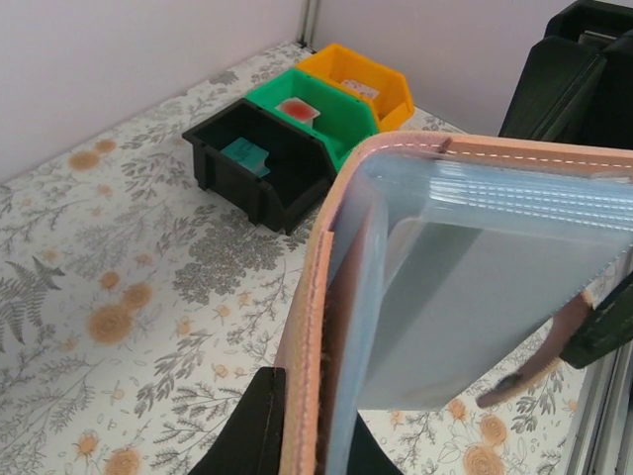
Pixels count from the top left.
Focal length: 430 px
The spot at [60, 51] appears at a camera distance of 50 cm.
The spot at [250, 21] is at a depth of 77 cm.
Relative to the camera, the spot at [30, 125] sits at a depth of 52 cm.
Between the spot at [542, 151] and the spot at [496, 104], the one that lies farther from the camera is the spot at [496, 104].
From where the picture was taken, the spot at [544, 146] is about 9 cm away.
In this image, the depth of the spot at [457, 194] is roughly 8 cm.
